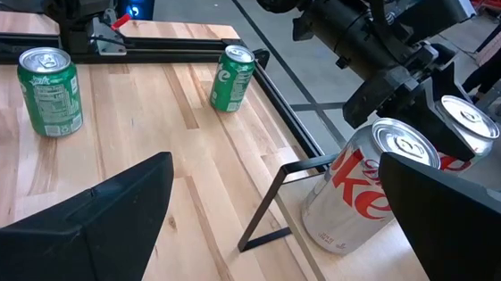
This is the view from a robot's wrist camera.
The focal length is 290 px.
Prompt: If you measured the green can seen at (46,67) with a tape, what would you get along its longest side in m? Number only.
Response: 0.124

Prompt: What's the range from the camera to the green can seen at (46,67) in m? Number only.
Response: 0.356

